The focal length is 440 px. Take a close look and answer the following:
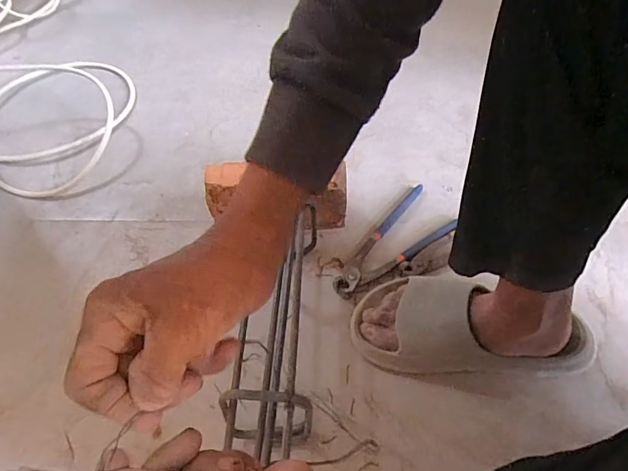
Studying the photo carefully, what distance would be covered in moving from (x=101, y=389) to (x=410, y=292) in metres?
0.386

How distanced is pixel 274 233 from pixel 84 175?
0.602 metres

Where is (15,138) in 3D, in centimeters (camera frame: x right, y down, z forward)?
(-52.3, -16.9, 77.5)

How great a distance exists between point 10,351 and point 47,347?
5.0 cm

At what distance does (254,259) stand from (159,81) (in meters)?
0.715

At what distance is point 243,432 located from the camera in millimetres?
491

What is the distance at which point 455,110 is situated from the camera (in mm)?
764

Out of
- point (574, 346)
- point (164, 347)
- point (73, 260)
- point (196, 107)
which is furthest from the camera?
point (196, 107)

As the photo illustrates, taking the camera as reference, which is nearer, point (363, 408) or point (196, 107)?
point (363, 408)

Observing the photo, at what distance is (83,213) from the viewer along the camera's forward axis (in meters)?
0.684

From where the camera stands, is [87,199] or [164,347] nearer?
[164,347]

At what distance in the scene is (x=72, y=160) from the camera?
2.431ft

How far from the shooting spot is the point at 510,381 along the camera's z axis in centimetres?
51.2

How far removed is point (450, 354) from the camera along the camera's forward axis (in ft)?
1.655

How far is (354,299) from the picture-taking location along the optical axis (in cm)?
58.2

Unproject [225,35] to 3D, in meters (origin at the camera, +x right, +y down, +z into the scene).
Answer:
(-0.188, -0.426, 0.943)

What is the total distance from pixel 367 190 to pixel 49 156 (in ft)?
1.759

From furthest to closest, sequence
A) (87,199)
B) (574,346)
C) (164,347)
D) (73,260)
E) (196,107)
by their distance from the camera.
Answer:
(196,107) → (87,199) → (73,260) → (574,346) → (164,347)

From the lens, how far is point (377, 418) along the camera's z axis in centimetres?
50.6

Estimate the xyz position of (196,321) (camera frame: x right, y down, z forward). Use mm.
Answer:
(-60, 44, 225)

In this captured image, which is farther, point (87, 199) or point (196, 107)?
point (196, 107)

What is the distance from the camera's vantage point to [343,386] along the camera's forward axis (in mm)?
527

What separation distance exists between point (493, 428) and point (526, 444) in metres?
0.035
